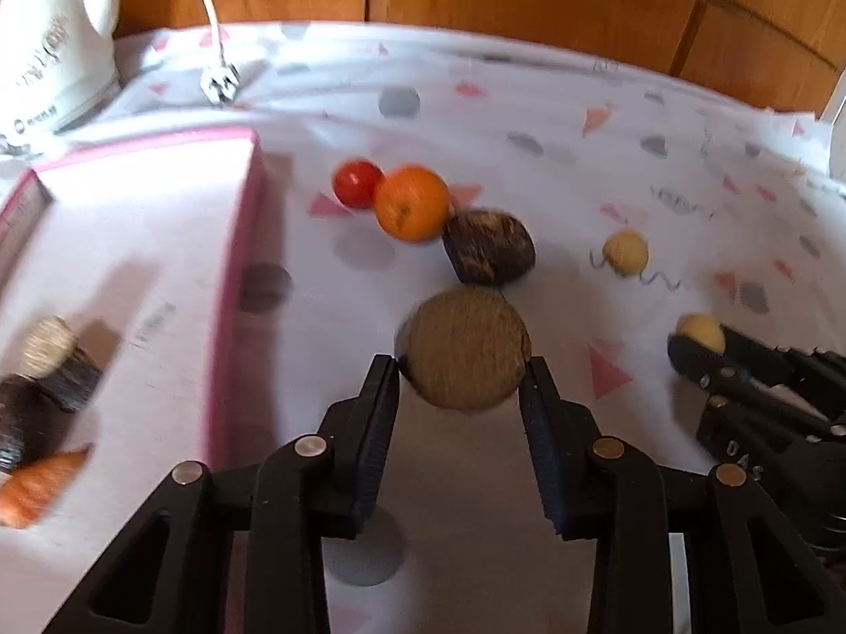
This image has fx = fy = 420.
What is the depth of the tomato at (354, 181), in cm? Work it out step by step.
Physical size ≈ 2.7 cm
Edges: (346, 206), (363, 159)
Apparent size = √((363 − 346)² + (206 − 159)²) = 50 px
Depth = focal length × physical size / apparent size = 420 × 2.7 / 50 = 22.7 cm
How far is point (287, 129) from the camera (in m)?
0.267
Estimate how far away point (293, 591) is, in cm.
4.2
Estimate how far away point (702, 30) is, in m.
0.425
